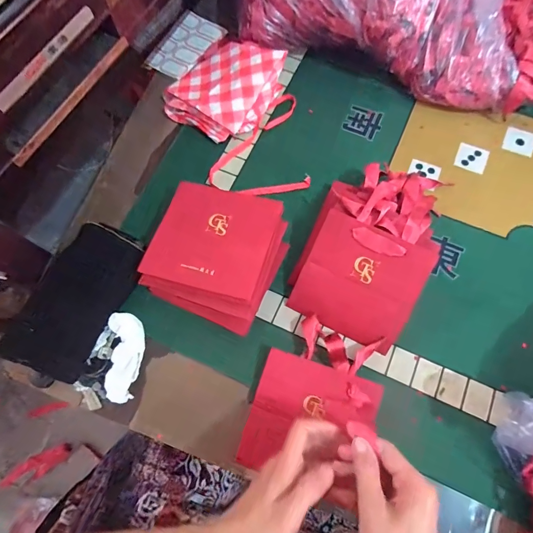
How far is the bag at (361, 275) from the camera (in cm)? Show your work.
Edge pixels: (431, 239), (377, 352)
Real span ≈ 15.3 cm
Span in pixels = √((431 − 377)² + (352 − 239)²) = 125 px
Focal length ≈ 360 px
Depth = focal length × real span / span in pixels = 360 × 15.3 / 125 = 44.1 cm
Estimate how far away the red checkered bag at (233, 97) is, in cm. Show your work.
Edge pixels: (163, 94), (277, 94)
Real span ≈ 18.0 cm
Span in pixels = 277 − 163 = 114 px
Depth = focal length × real span / span in pixels = 360 × 18.0 / 114 = 56.8 cm
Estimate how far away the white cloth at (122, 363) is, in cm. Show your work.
Edge pixels: (127, 313), (122, 403)
Real span ≈ 11.3 cm
Span in pixels = √((127 − 122)² + (403 − 313)²) = 90 px
Depth = focal length × real span / span in pixels = 360 × 11.3 / 90 = 45.2 cm
